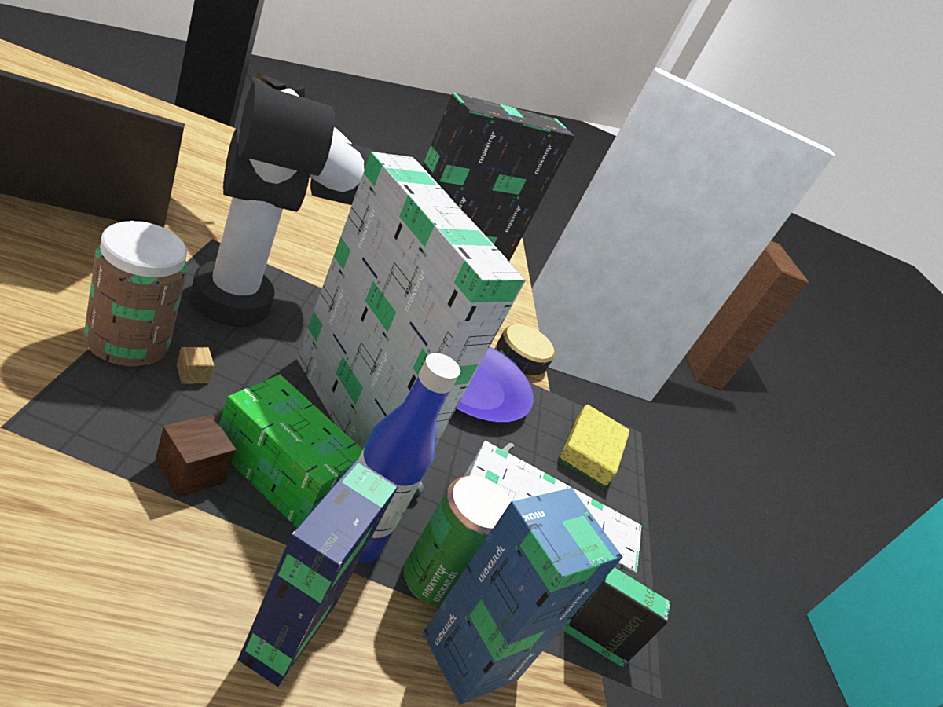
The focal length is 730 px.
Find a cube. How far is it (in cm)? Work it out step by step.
Pixel: (195, 365)
Edge pixels: (177, 365), (213, 365)
Size in the image = 213 - 177 = 36 px
Real size: about 3.8 cm
Distance from the camera = focal length * real size / size in the image = 730 * 3.8 / 36 = 77.1 cm
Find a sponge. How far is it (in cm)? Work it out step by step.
Pixel: (594, 447)
Edge pixels: (570, 432), (619, 461)
Size in the image = sqrt((619 - 570)^2 + (461 - 432)^2) = 57 px
Real size: about 7.4 cm
Distance from the camera = focal length * real size / size in the image = 730 * 7.4 / 57 = 94.8 cm
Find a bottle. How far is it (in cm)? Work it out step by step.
Pixel: (408, 443)
Edge pixels: (367, 441), (426, 471)
Size in the image = sqrt((426 - 367)^2 + (471 - 441)^2) = 66 px
Real size: about 5.7 cm
Distance from the camera = focal length * real size / size in the image = 730 * 5.7 / 66 = 63.0 cm
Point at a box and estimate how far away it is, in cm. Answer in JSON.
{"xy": [315, 570], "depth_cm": 50.0}
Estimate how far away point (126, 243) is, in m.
0.710
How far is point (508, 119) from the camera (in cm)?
97.3
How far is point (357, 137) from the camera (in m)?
3.318
